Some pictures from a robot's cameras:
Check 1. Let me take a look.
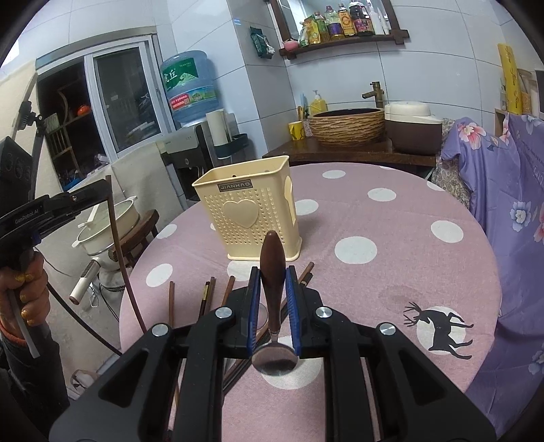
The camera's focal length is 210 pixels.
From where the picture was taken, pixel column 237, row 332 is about 2.8 inches away.
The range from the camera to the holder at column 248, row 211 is 11.9 inches.
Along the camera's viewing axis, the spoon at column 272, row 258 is 4.5 inches out.
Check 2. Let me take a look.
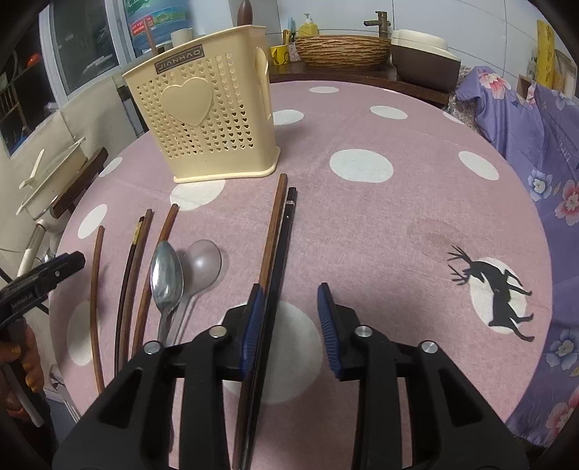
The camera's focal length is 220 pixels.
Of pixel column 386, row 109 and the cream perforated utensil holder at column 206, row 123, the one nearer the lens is the cream perforated utensil holder at column 206, row 123.
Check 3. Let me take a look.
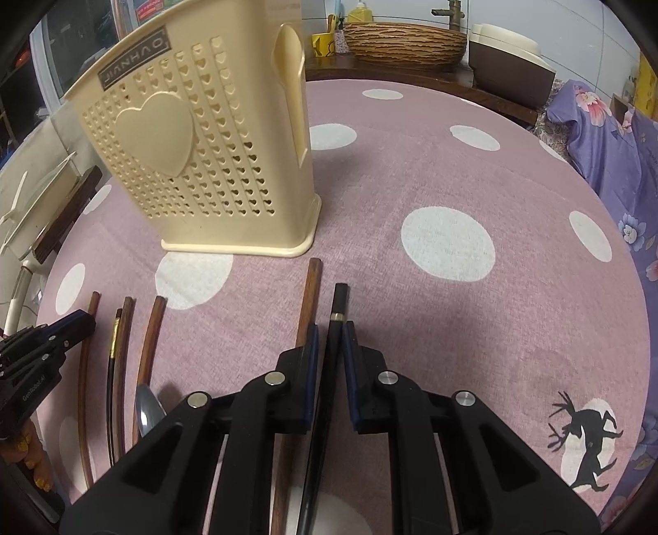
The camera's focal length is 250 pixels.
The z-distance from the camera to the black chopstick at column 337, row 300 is 5.5 inches.
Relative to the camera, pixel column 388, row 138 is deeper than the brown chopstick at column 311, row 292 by 4.2 inches.
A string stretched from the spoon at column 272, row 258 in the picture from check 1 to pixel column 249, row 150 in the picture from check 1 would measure 42.9 inches.
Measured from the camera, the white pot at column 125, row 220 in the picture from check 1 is 23.7 inches away.
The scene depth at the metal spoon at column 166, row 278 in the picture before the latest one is 5.5 inches.
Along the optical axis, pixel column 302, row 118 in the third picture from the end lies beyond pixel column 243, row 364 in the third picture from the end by 38.5 inches.
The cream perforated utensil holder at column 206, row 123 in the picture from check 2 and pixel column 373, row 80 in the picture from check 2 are 24.5 inches apart.
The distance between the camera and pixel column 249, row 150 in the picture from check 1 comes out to 43.9 inches.
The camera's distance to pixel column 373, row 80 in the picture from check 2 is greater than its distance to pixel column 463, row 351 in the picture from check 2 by 17.5 inches.
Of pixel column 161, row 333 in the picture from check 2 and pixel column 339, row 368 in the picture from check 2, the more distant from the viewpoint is pixel column 161, row 333 in the picture from check 2.
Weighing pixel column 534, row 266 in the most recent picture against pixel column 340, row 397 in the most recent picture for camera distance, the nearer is pixel column 340, row 397 in the most recent picture.
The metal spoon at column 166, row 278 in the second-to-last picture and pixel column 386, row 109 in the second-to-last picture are 16.9 inches apart.
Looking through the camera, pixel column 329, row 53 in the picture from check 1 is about 35.1 inches away.
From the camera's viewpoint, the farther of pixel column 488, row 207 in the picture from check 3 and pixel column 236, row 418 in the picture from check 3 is pixel column 488, row 207 in the picture from check 3.
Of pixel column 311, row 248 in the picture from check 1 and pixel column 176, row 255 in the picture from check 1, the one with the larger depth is pixel column 176, row 255 in the picture from check 1.
